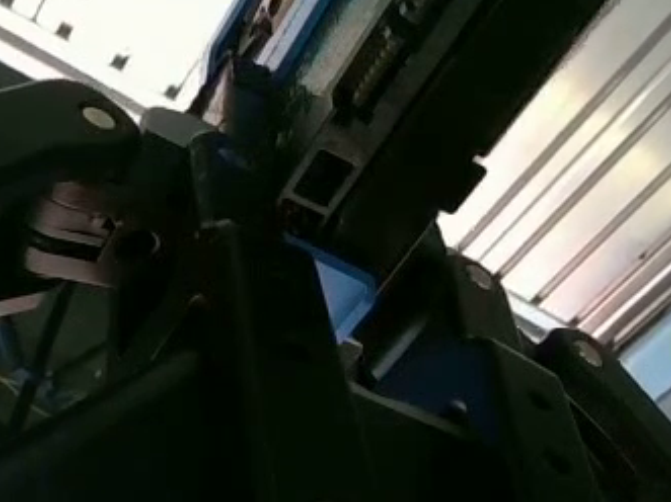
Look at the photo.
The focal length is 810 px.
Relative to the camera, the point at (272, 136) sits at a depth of 13.4 cm.
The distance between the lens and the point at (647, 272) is 62.8 cm.
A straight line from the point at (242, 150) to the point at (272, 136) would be 1.2 cm long.
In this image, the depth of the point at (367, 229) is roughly 12.3 cm.
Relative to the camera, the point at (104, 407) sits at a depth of 7.7 cm.
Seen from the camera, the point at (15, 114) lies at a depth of 10.2 cm.
